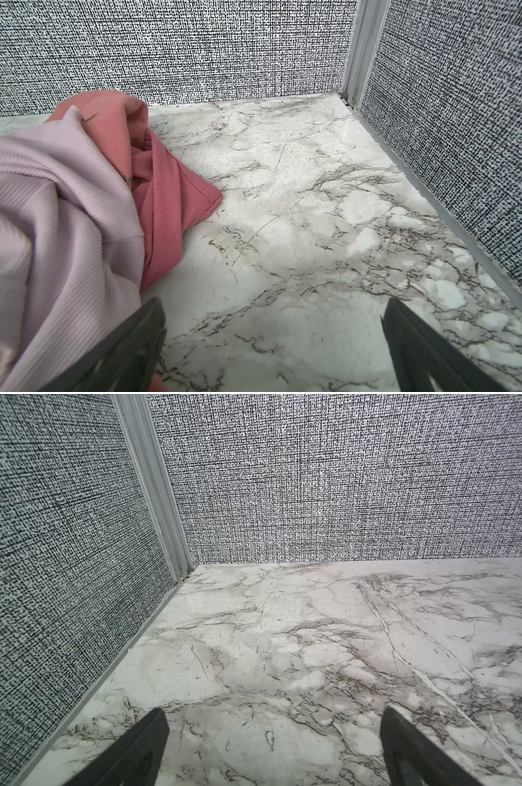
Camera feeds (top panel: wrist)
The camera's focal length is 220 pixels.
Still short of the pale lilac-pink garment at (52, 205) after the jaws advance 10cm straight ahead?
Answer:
Nope.
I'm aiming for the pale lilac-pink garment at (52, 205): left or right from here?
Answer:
Going by the photo, left.
